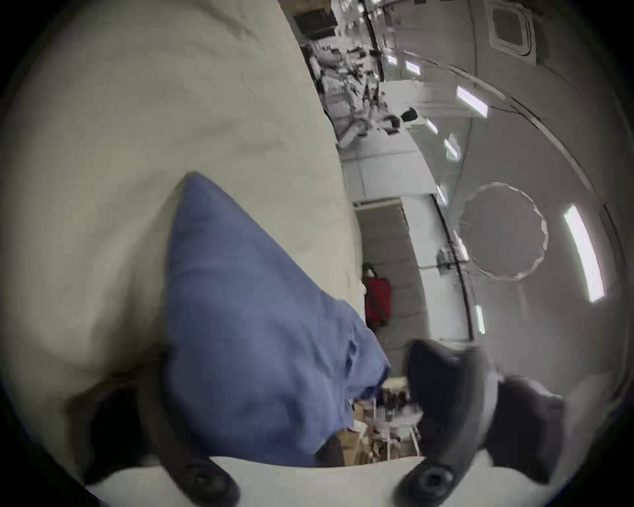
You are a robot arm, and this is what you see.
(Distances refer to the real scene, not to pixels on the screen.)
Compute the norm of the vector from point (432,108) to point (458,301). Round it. 667 cm
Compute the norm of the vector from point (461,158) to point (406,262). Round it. 789 cm
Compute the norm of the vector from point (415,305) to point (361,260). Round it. 39 cm
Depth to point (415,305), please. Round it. 90 cm
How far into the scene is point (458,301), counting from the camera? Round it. 551 cm
